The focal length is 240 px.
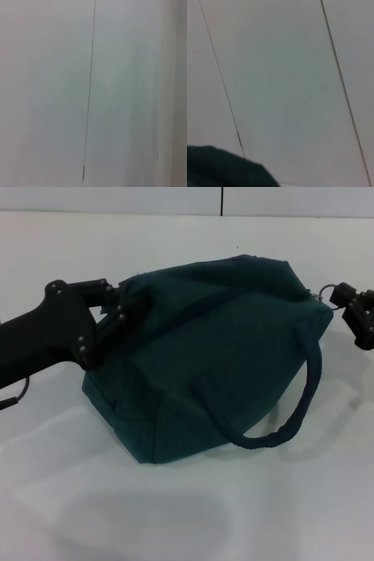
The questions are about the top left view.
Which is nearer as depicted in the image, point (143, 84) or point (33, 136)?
point (33, 136)

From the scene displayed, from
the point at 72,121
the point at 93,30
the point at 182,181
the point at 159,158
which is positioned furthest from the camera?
the point at 182,181

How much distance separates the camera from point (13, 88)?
1.614 feet

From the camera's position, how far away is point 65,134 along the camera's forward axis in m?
0.632

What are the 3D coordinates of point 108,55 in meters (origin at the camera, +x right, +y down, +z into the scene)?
(0.051, -0.133, 0.840)

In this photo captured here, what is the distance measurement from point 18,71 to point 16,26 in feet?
0.300

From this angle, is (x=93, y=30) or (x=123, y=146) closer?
(x=93, y=30)

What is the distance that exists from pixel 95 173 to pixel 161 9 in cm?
105.9

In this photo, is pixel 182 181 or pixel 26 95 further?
pixel 182 181

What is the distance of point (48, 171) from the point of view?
57.7 centimetres

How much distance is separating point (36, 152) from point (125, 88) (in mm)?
508

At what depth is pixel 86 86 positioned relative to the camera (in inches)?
28.39

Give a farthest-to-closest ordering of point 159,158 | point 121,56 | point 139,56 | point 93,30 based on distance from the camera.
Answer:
1. point 159,158
2. point 139,56
3. point 121,56
4. point 93,30

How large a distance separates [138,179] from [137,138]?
181mm

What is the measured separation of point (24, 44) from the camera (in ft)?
1.702

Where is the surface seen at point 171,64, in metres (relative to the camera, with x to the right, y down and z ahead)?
(0.513, -0.192, 1.598)

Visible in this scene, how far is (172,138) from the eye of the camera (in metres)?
1.629

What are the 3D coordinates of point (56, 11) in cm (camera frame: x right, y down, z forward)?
(-9.2, -20.5, 61.1)

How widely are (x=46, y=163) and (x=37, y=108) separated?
132 millimetres

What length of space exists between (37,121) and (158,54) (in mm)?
990

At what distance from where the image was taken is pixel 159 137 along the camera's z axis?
135.8 centimetres

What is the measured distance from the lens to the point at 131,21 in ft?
3.366

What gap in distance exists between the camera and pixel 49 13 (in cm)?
58.9
